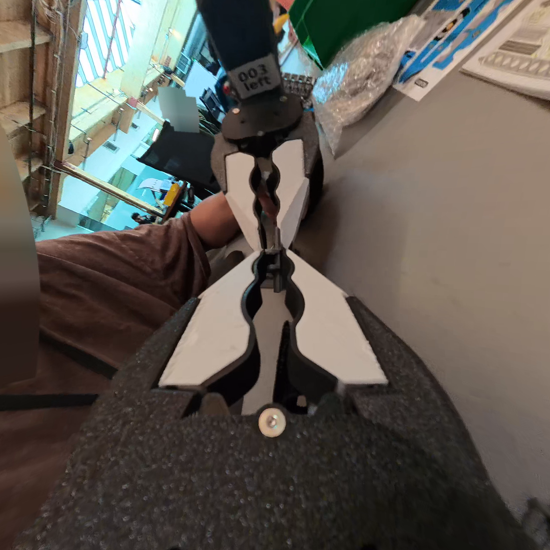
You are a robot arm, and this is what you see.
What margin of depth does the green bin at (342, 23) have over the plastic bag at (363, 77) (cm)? 5.0 cm.
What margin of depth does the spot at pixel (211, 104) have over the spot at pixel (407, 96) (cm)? 352.4 cm.
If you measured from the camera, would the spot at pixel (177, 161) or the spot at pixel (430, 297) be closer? The spot at pixel (430, 297).
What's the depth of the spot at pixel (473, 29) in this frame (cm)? 19.3 cm.
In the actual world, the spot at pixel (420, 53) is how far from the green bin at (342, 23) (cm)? 11.4 cm.
